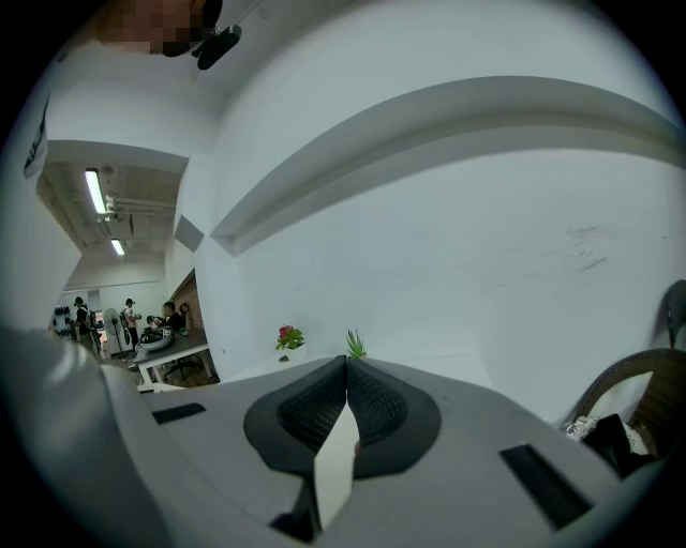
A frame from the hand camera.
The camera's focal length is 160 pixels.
Ranking the spot at pixel (352, 150) and the spot at pixel (202, 335) by distance from the camera, which comes out farther? -> the spot at pixel (202, 335)
If you measured from the camera, would the spot at pixel (245, 165) or the spot at pixel (450, 164) be closer? -> Going with the spot at pixel (450, 164).
the depth at the spot at pixel (378, 232)? -> The depth is 50.6 centimeters.
Where along the depth axis is the spot at pixel (265, 316), counting from the camera? -> 84.4 centimeters or so.
Need depth of the spot at pixel (420, 231) from the camera. -> Looks like 44.4 centimeters.
